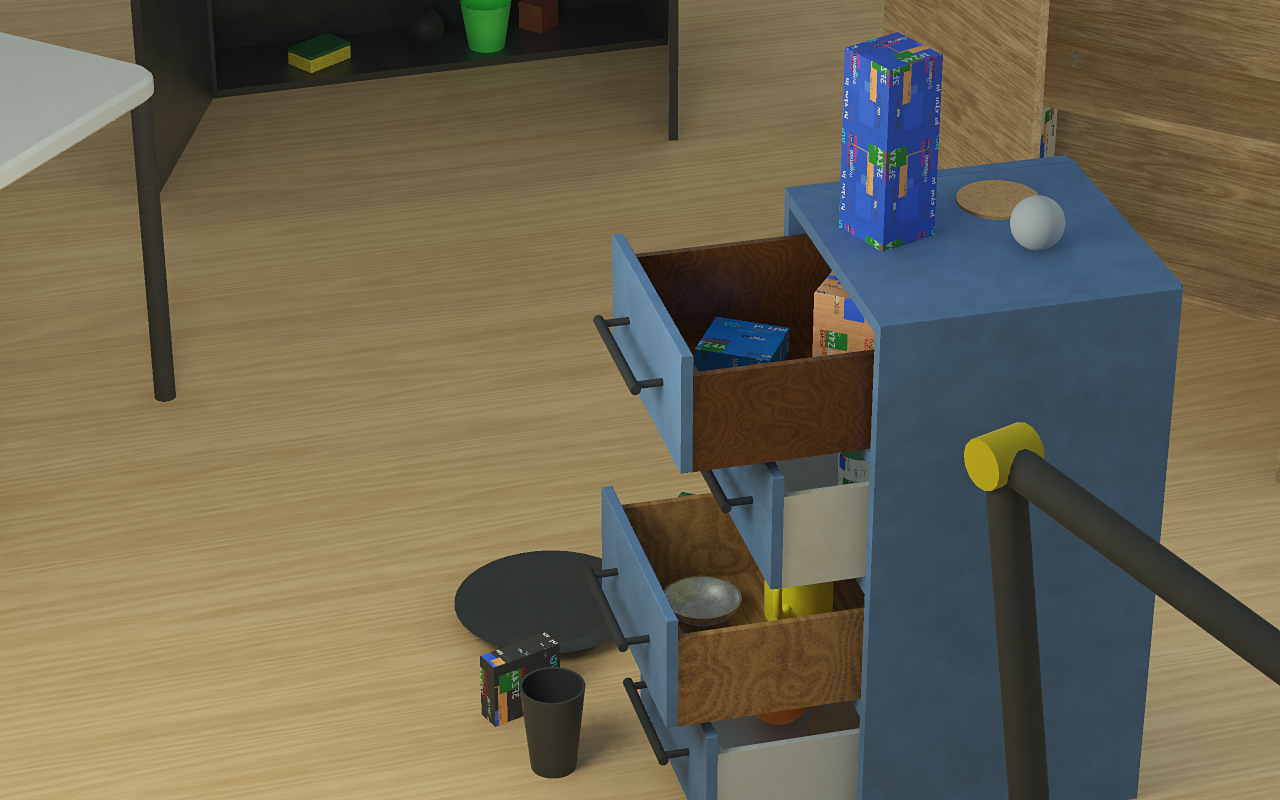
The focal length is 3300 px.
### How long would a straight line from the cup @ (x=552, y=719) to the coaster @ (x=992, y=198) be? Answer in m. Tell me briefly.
The Euclidean distance from the cup @ (x=552, y=719) to the coaster @ (x=992, y=198) measures 0.73 m.

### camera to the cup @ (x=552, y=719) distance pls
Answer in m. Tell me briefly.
The z-distance from the camera to the cup @ (x=552, y=719) is 3.54 m.

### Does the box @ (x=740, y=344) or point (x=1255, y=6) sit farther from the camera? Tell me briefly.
Between the box @ (x=740, y=344) and point (x=1255, y=6), the one lying at greater depth is point (x=1255, y=6).

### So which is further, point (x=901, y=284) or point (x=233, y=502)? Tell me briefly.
Comparing point (x=233, y=502) and point (x=901, y=284), the more distant object is point (x=233, y=502).

